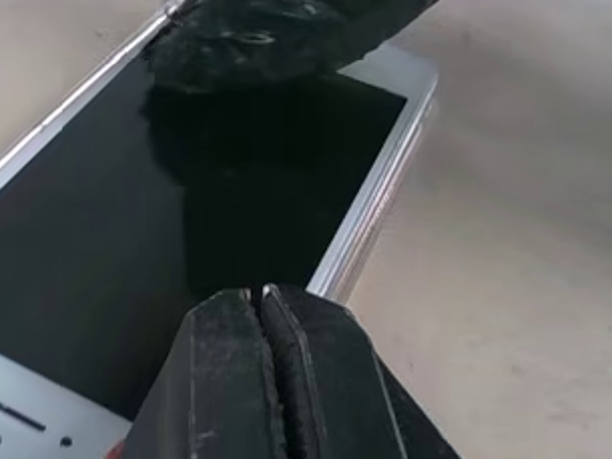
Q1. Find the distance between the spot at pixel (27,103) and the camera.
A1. approximately 13.8 centimeters

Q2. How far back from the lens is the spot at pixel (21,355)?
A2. approximately 10.1 centimeters

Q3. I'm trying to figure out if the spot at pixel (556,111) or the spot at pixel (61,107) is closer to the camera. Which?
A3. the spot at pixel (61,107)

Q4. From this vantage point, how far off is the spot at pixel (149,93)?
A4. approximately 14.1 centimeters

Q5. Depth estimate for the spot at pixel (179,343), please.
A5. approximately 8.0 centimeters

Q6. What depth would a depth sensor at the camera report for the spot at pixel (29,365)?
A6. approximately 10.0 centimeters

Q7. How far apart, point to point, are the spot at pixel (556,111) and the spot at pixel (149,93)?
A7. approximately 9.3 centimeters

